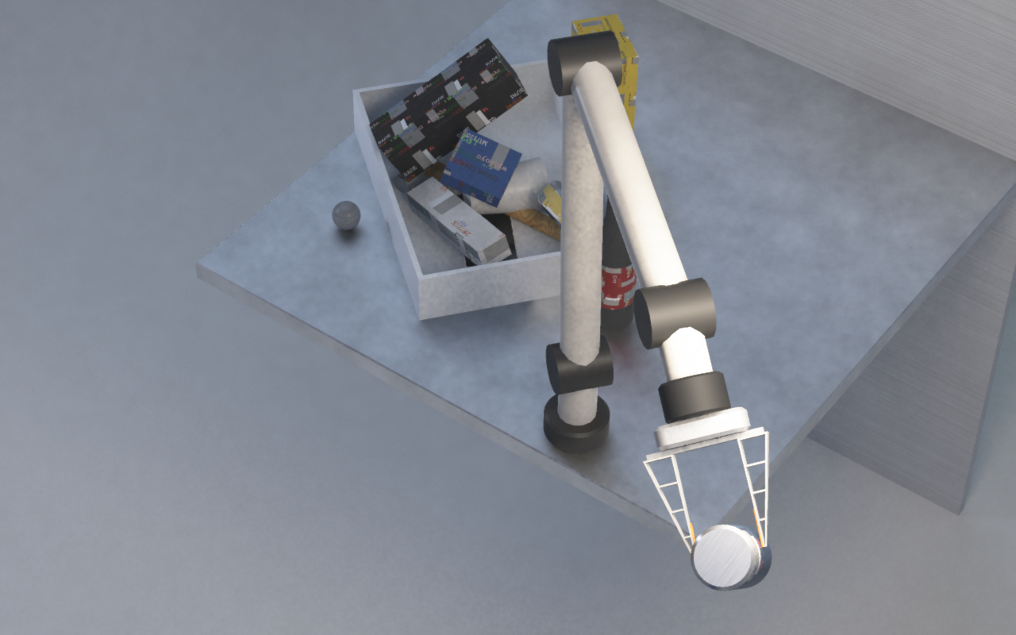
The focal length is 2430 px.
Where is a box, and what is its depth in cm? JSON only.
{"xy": [448, 109], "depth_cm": 335.1}
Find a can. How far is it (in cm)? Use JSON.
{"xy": [730, 557], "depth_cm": 243.5}
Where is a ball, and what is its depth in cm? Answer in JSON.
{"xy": [346, 215], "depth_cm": 334.2}
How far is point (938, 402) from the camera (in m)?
3.889
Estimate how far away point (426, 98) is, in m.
3.372
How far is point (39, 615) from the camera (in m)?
3.846
